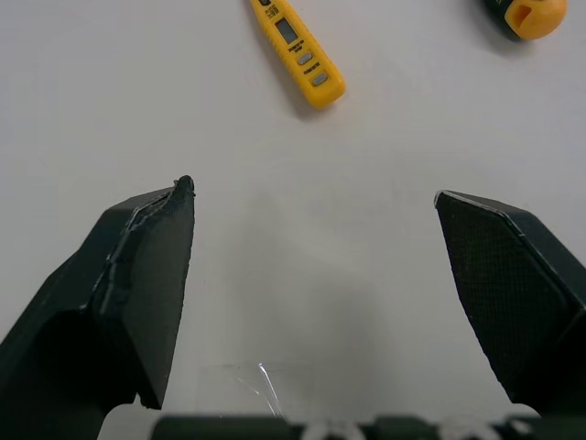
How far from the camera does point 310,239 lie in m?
0.14

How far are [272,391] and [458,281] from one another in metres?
0.07

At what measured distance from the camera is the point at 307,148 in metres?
0.15

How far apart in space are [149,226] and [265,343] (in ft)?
0.23

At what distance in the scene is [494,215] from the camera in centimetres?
7.1

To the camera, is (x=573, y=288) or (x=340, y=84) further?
(x=340, y=84)

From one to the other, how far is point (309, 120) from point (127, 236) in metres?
0.11

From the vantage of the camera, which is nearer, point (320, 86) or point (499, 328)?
point (499, 328)

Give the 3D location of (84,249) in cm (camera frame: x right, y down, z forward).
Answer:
(-3.5, 0.5, 6.0)

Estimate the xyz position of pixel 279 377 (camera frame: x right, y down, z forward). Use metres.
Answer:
(-0.004, 0.051, 0.115)

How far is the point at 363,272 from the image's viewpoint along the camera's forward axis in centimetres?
12.7

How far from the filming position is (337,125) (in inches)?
6.03

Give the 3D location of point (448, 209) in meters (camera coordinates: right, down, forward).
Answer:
(0.040, -0.002, 0.092)

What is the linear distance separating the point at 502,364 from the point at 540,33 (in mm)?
164

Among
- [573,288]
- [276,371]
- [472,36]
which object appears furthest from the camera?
[472,36]

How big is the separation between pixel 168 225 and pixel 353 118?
10.4cm

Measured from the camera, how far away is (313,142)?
15.2cm

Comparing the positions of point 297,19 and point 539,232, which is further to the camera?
point 297,19

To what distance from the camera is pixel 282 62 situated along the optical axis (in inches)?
6.73

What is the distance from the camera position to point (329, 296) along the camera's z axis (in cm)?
12.5

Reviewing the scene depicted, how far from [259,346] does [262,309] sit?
0.49 inches

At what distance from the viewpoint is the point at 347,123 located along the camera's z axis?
15.3cm

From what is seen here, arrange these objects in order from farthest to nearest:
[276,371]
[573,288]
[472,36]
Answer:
[472,36]
[276,371]
[573,288]
